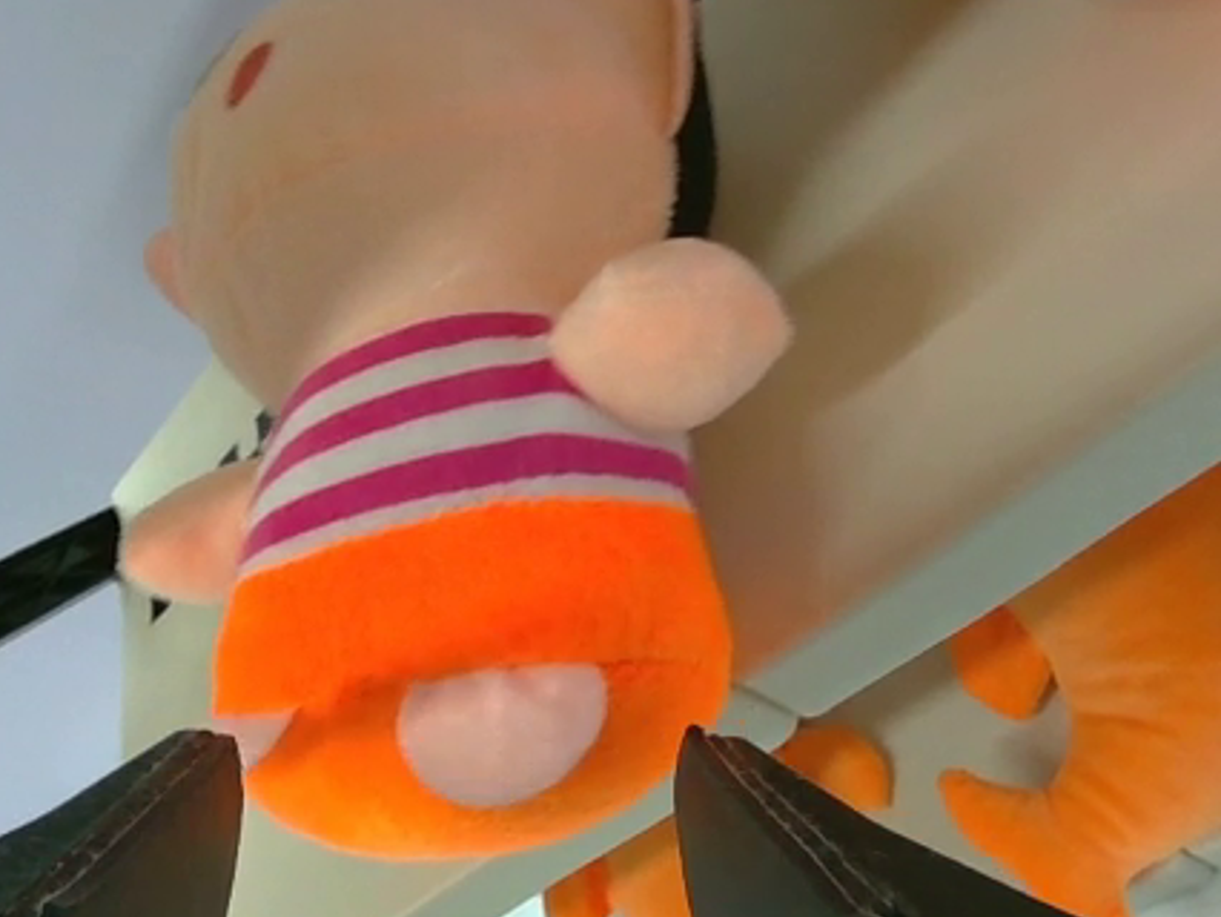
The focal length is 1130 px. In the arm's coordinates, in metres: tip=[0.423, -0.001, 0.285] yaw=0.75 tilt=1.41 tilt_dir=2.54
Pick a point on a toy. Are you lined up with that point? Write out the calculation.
Toy: pixel (1162, 631)
Spot straight below the gripper: (464, 749)
Error right in the picture ≈ 0.020 m
Error up in the picture ≈ 0.066 m
Picture right, in the arm's axes = (cos(yaw), sin(yaw)) = (cos(0.75), sin(0.75)) = (0.732, 0.682)
Picture up, in the arm's axes = (-sin(yaw), cos(yaw)) = (-0.682, 0.732)
Move = error right × picture right + error up × picture up = 0.020 × (0.732, 0.682) + 0.066 × (-0.682, 0.732) = (-0.030, 0.062) m
Goal = tip + move = (0.423, -0.001) + (-0.030, 0.062) = (0.393, 0.061) m
Length of the move = √((-0.030)² + 0.062²) = 0.069 m
Lined up (within 0.02 m)? 0.069 ≥ 0.02, so no
